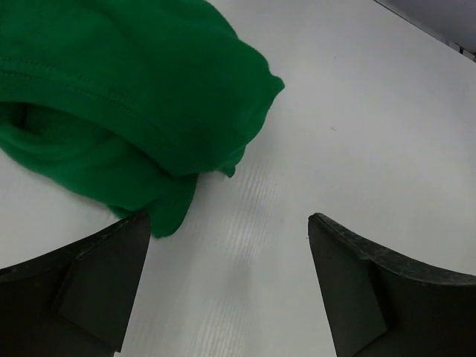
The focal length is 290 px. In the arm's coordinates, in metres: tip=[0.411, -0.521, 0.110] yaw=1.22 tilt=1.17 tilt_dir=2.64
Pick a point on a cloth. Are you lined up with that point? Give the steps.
Cloth: pixel (129, 97)
Spot straight below the gripper: (196, 229)
Offset right in the image ~ -0.055 m
Offset up in the image ~ 0.071 m
Image right, in the arm's axes = (cos(yaw), sin(yaw)) = (cos(1.22), sin(1.22)) = (0.344, 0.939)
Image up, in the arm's axes = (-sin(yaw), cos(yaw)) = (-0.939, 0.344)
Move = offset right * image right + offset up * image up = -0.055 * (0.344, 0.939) + 0.071 * (-0.939, 0.344) = (-0.086, -0.027) m
Target = tip + move = (0.411, -0.521) + (-0.086, -0.027) = (0.325, -0.548) m
Distance to move = sqrt((-0.086)**2 + (-0.027)**2) = 0.090 m
Lined up (within 0.02 m)? 0.090 >= 0.02, so no
